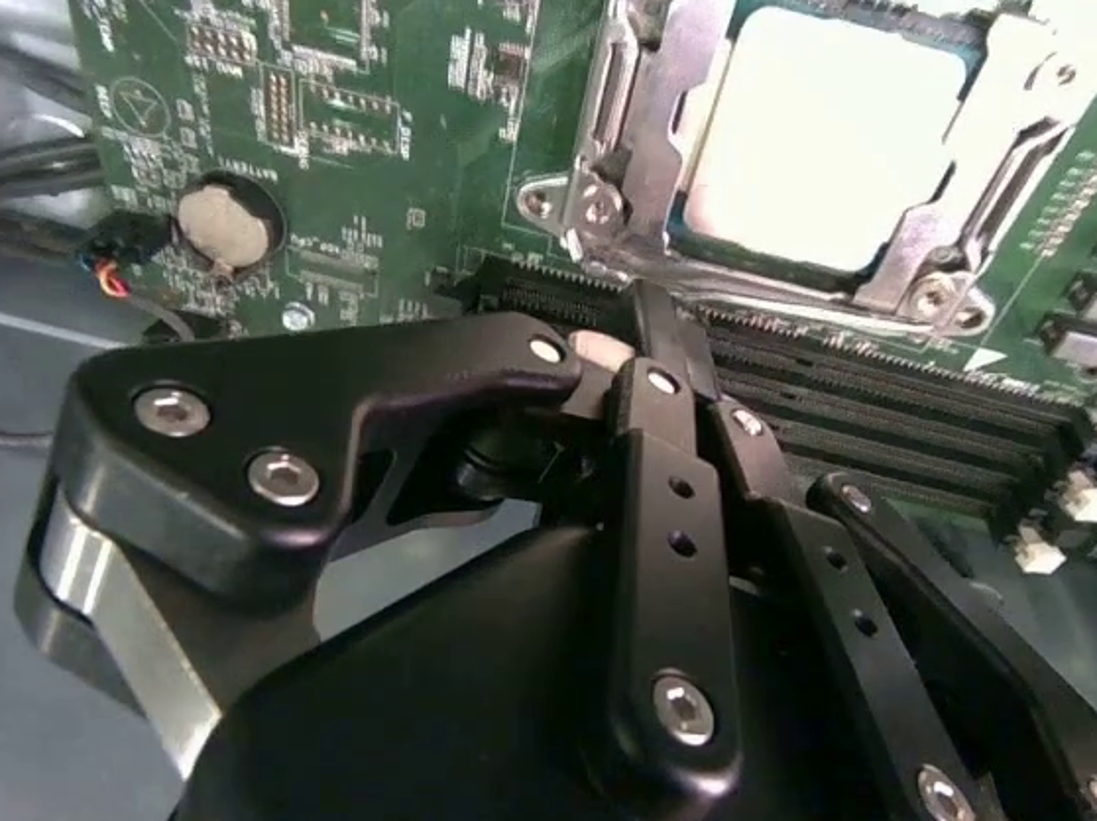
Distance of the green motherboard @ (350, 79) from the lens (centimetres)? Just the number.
15.2
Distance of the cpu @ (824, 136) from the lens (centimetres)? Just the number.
13.9
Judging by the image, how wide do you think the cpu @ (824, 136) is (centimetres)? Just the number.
4.4
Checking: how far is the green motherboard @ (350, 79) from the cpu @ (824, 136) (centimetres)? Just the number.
9.1
